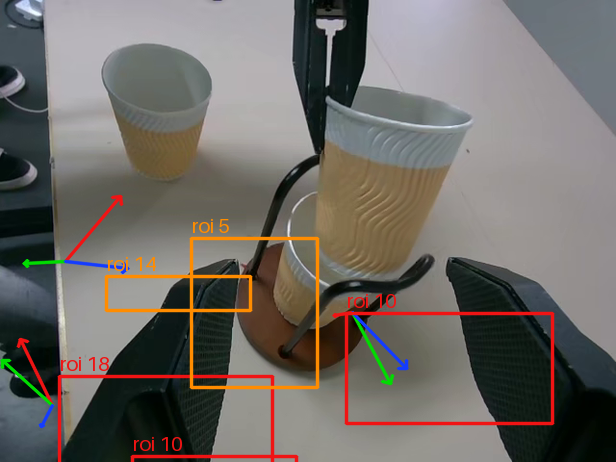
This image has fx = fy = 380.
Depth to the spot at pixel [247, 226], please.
32.8 cm
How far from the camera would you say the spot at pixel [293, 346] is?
26.1 cm
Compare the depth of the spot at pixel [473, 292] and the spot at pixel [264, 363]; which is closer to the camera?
the spot at pixel [473, 292]
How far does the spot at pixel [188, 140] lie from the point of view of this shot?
29.2 cm
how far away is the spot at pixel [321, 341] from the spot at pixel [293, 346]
3.7 cm
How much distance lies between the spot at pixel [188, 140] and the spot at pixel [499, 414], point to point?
27.2 cm
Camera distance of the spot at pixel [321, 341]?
29.1 cm
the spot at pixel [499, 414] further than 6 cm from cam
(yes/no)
yes
